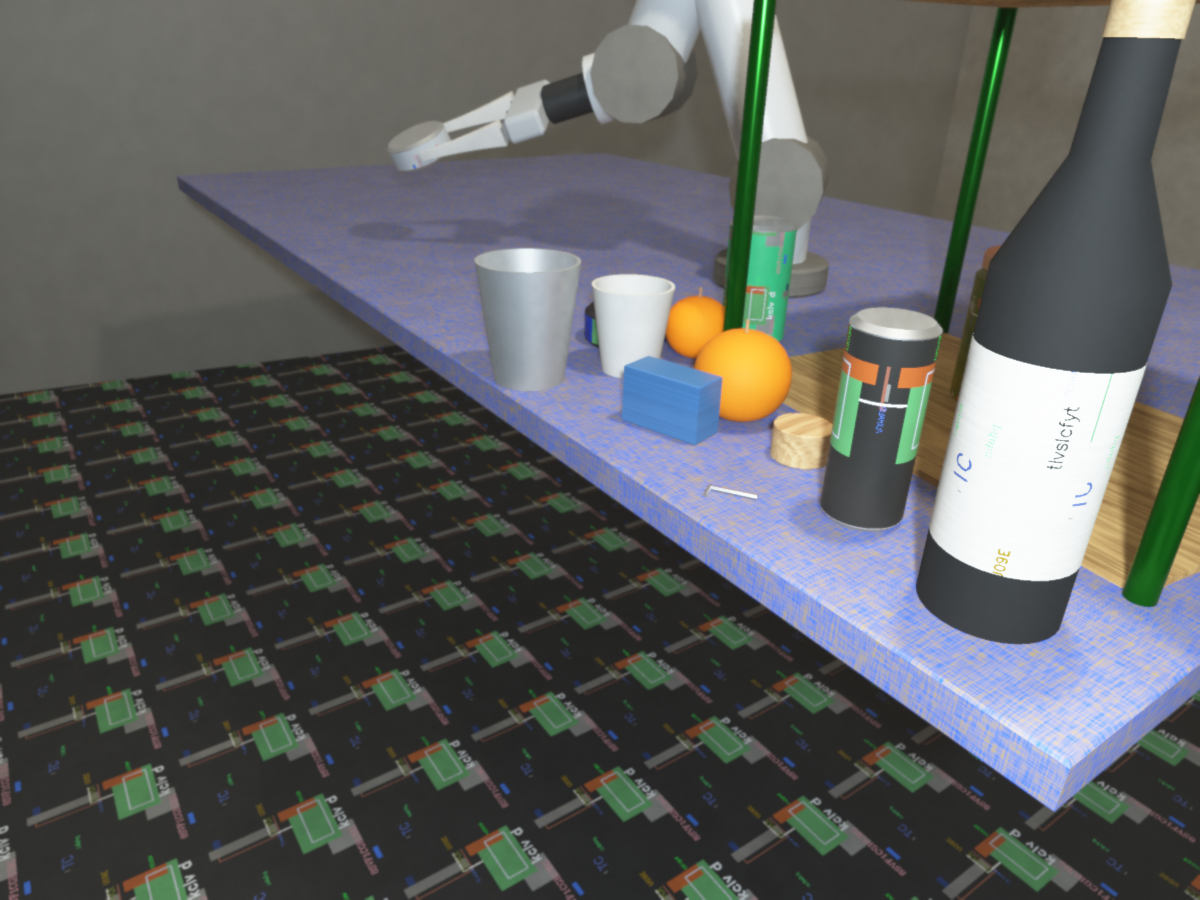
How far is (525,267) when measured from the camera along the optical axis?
0.76m

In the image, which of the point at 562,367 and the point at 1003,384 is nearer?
the point at 1003,384

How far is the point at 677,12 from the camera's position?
0.98 meters

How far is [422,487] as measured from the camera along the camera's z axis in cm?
228.0

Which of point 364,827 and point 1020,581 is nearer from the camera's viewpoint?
point 1020,581

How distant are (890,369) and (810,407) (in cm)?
22.1

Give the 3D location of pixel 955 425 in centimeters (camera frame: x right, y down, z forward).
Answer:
(18.2, -1.3, 43.1)

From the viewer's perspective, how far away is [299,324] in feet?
10.25

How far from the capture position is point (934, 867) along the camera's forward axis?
1259 mm

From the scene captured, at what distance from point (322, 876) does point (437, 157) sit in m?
1.03

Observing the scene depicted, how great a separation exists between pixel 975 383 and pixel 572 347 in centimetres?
49.0

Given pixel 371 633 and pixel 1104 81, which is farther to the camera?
pixel 371 633

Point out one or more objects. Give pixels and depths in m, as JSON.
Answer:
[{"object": "hex key", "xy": [729, 492], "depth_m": 0.576}, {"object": "cylinder", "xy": [801, 440], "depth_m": 0.605}]

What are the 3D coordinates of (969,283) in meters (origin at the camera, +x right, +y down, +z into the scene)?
(0.495, -0.223, 1.127)

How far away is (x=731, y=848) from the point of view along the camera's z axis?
1279 millimetres

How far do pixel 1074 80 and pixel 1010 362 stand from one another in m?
3.99

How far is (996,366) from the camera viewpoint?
0.40 meters

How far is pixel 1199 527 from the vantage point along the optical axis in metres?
0.54
